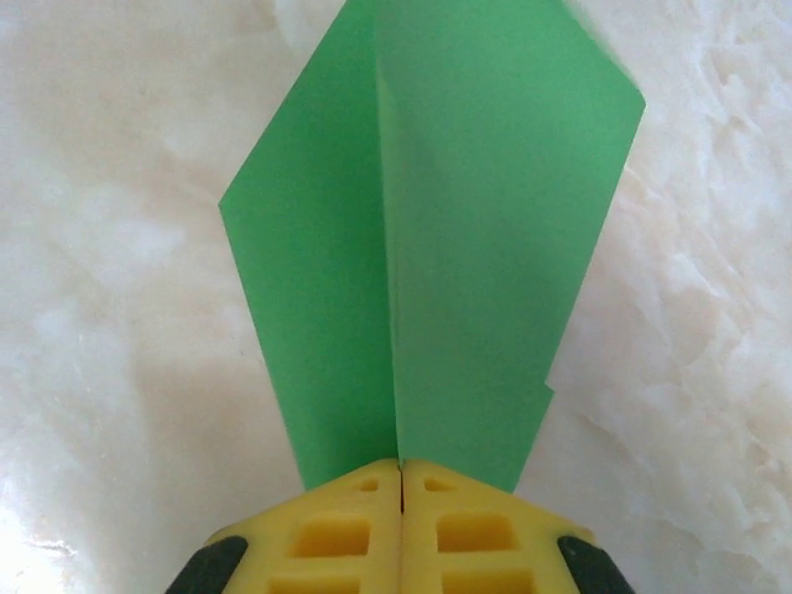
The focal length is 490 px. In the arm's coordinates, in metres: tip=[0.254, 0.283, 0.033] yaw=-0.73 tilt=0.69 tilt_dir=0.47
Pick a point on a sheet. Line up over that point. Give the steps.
Sheet: pixel (433, 223)
Where the gripper would land: (367, 467)
Error right in the picture ≈ 0.018 m
Error up in the picture ≈ 0.063 m
Picture right, in the arm's axes = (cos(yaw), sin(yaw)) = (cos(-0.73), sin(-0.73)) = (0.745, -0.667)
Picture up, in the arm's axes = (-sin(yaw), cos(yaw)) = (0.667, 0.745)
Move = error right * picture right + error up * picture up = 0.018 * (0.745, -0.667) + 0.063 * (0.667, 0.745) = (0.055, 0.035) m
Goal = tip + move = (0.254, 0.283) + (0.055, 0.035) = (0.309, 0.318) m
Distance to move = sqrt(0.055^2 + 0.035^2) = 0.065 m
Lined up before the move (within 0.02 m)? 0.065 >= 0.02, so no
